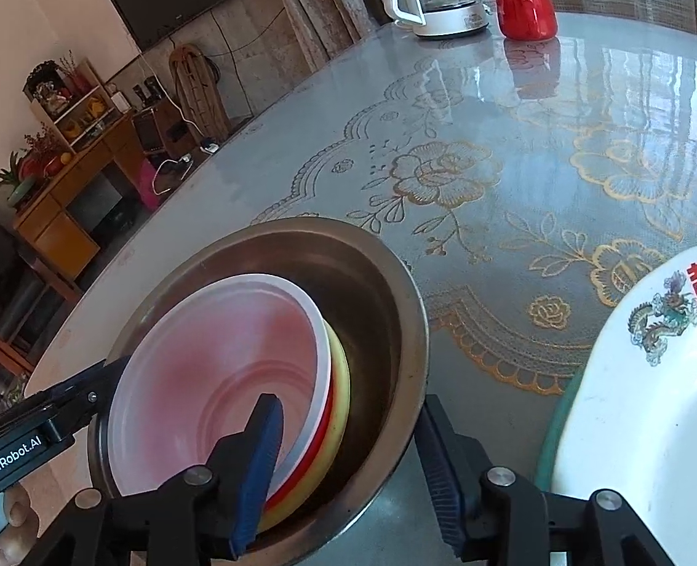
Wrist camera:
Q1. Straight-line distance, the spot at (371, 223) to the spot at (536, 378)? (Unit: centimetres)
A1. 15.3 centimetres.

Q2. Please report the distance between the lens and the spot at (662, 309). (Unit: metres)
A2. 0.099 metres.

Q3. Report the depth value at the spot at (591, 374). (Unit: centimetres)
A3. 9.2 centimetres.

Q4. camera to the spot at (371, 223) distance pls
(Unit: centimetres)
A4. 26.0 centimetres.

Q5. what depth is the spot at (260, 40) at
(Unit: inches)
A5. 51.7 inches.

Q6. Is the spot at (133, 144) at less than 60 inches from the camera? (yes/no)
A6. No.

